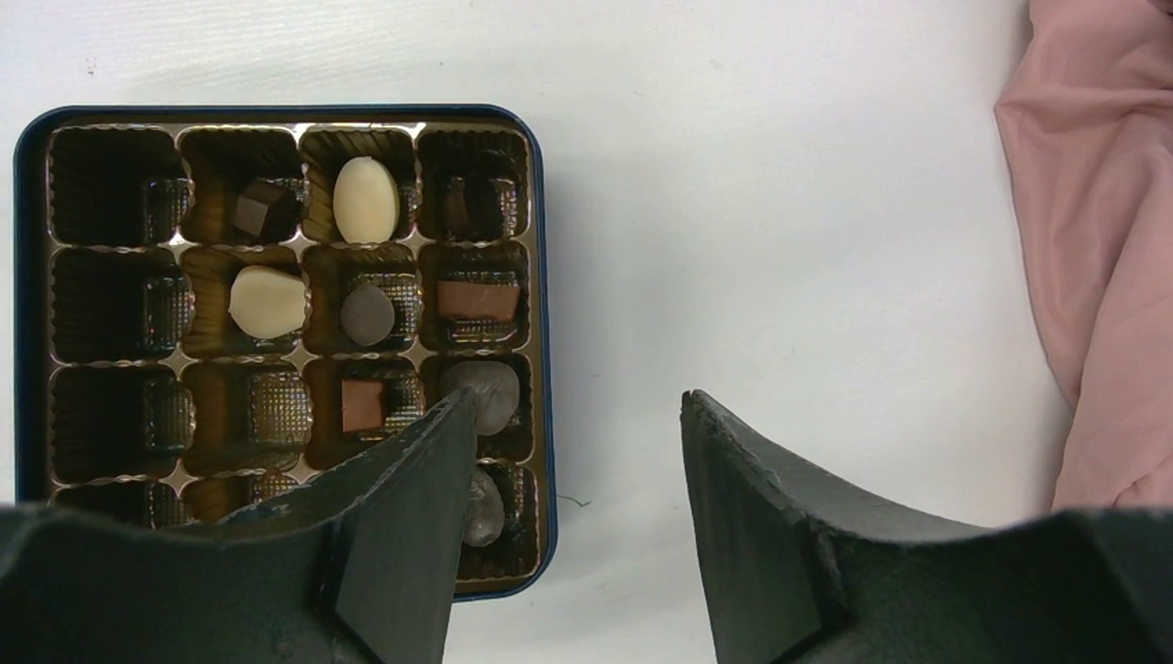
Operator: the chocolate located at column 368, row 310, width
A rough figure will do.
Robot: ~0.02 m.
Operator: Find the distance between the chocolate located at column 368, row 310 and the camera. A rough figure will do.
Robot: ~0.25 m.
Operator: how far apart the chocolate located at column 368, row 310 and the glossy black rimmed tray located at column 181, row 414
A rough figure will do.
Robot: ~0.09 m.
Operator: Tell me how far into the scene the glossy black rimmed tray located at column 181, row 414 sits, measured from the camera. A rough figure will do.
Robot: ~0.25 m.
